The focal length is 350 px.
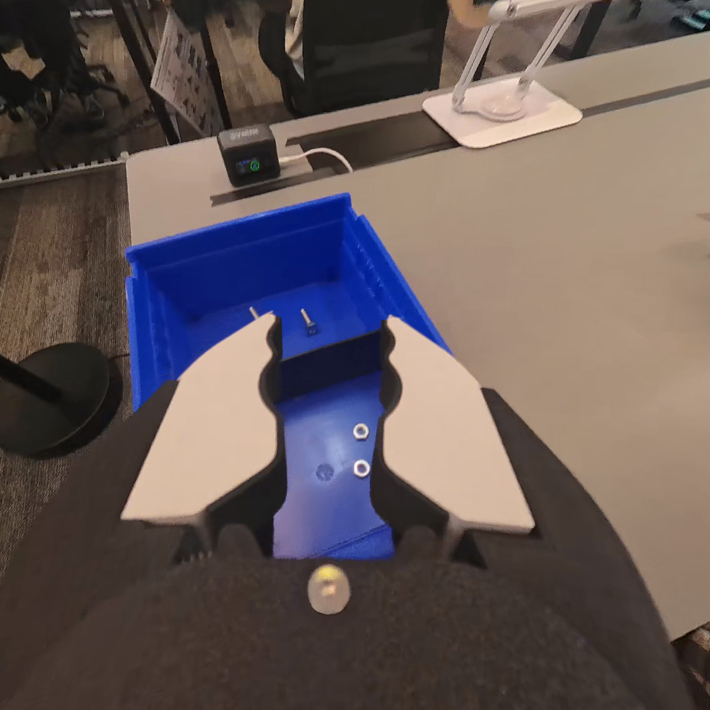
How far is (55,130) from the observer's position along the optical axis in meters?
1.88

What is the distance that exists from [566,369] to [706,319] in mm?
174

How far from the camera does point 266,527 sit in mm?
276

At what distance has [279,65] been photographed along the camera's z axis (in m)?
1.22

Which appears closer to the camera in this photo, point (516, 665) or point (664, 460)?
point (516, 665)

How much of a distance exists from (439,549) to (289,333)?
330 millimetres

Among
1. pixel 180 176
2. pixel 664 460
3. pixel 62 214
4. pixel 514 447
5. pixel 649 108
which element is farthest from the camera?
pixel 62 214

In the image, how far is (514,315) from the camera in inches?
15.70

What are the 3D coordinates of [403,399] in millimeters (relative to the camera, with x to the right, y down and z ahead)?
(11, 11, 90)

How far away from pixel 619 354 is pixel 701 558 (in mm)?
178

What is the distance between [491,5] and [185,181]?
45.5cm

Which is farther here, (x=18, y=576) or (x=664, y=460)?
(x=664, y=460)

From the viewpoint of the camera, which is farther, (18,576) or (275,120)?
(275,120)

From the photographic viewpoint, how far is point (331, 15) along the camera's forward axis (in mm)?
987

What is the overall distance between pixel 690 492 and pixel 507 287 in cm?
24.0

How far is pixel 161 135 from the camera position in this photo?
187.4 cm

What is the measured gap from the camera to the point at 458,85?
22.31 inches

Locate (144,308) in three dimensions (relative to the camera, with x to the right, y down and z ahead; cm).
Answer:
(-18.0, -4.0, 28.7)

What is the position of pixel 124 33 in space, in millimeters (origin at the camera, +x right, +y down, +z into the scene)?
(-945, -1310, 1342)

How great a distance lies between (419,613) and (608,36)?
12.164 feet

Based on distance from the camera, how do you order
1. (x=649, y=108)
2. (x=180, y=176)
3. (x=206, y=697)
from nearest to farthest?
1. (x=206, y=697)
2. (x=180, y=176)
3. (x=649, y=108)

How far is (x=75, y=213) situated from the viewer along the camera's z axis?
156.0 centimetres

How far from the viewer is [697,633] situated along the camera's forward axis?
366 mm
